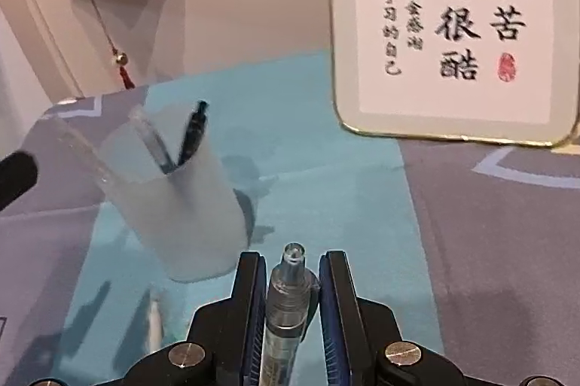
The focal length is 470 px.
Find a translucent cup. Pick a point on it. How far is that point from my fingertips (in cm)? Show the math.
Where the fingertips would meet: at (294, 273), depth ≈ 12.9 cm
Translucent cup: at (187, 217), depth ≈ 26.1 cm
Forward = object depth - fingertip depth = 26.1 - 12.9 = 13.2 cm
Right of the fingertips ≈ -6.0 cm
Down from the fingertips ≈ 0.5 cm
Distance = √(forward² + right² + down²) = √(13.2² + (-6.0)² + 0.5²) = 14.5 cm
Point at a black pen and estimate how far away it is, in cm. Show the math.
Location: (196, 125)
Edge pixels: (186, 162), (203, 101)
Apparent size = √((203 - 186)² + (162 - 101)²) = 63 px
True size ≈ 3.4 cm
Distance = focal length · true size / apparent size = 470 · 3.4 / 63 = 25.4 cm
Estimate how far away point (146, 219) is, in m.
0.258
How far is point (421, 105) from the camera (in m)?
0.342
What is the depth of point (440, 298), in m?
0.248
